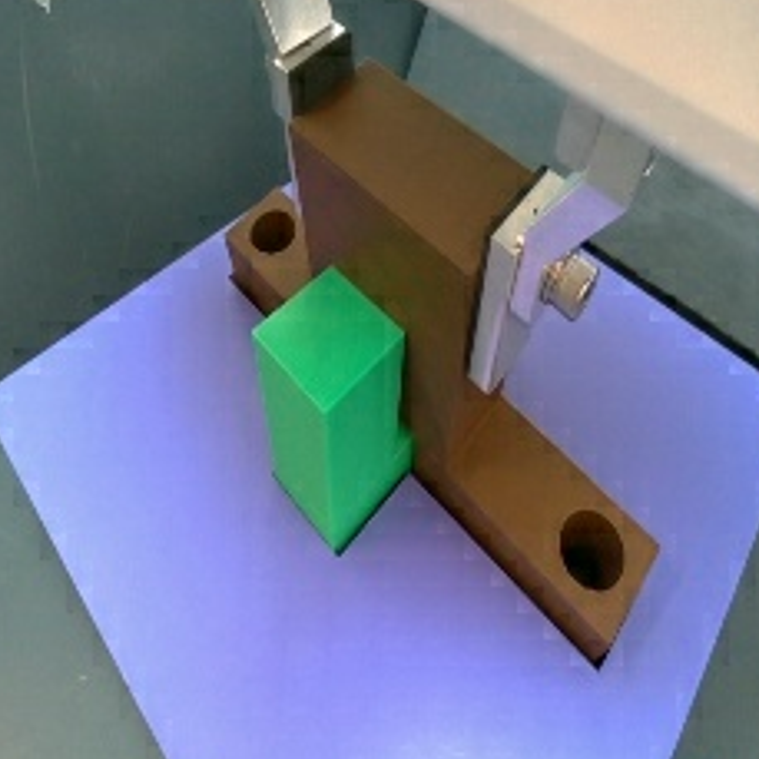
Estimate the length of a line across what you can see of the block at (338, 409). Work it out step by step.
True span: about 3.9 cm
Edges: (268, 420), (400, 401)
Span in pixels = sqrt((400 - 268)^2 + (420 - 401)^2) = 133 px
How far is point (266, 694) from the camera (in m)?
0.144
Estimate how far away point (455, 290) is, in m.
0.115
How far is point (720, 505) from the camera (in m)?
0.181
